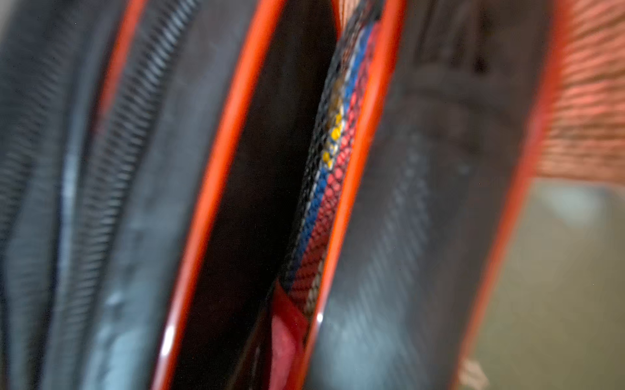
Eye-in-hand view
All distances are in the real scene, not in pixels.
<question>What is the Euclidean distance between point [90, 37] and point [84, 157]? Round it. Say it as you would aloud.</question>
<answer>Three centimetres.</answer>
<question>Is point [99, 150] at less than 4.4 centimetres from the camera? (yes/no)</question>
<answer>No.</answer>
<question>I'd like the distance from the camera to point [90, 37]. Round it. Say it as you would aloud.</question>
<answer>Six centimetres.</answer>
